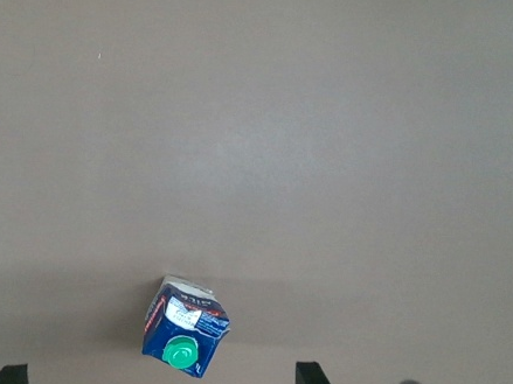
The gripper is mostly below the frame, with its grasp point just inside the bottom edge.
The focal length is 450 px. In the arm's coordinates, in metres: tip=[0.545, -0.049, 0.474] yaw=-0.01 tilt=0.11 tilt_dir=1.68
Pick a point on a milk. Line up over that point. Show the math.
Milk: pixel (186, 327)
Going straight down, the gripper lands at: (186, 246)
Gap right in the picture ≈ 0.003 m
Gap up in the picture ≈ -0.060 m
Picture right, in the arm's axes = (cos(yaw), sin(yaw)) = (cos(-0.01), sin(-0.01)) = (1.000, -0.010)
Picture up, in the arm's axes = (-sin(yaw), cos(yaw)) = (0.010, 1.000)
Move = gap right × picture right + gap up × picture up = 0.003 × (1.000, -0.010) + (-0.060) × (0.010, 1.000) = (0.002, -0.060) m
New position = tip + move = (0.545, -0.049) + (0.002, -0.060) = (0.547, -0.109) m
Distance to move = √(0.002² + (-0.060)²) = 0.060 m
Lined up to begin with (within 0.02 m)? 0.060 ≥ 0.02, so no
